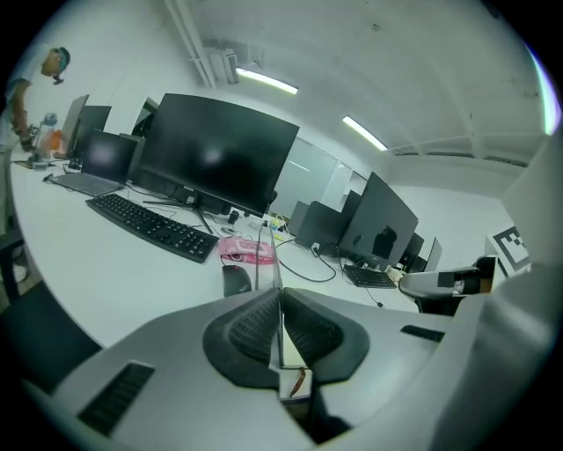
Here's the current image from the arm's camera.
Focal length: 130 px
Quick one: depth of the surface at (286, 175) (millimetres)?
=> 3173 millimetres
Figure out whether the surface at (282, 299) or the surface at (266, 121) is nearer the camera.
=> The surface at (282, 299)
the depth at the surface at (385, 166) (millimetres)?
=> 3478 millimetres
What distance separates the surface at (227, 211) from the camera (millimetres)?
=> 643 millimetres
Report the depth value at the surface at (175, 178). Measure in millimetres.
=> 437 millimetres
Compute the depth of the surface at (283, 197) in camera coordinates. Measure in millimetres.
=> 3287 millimetres
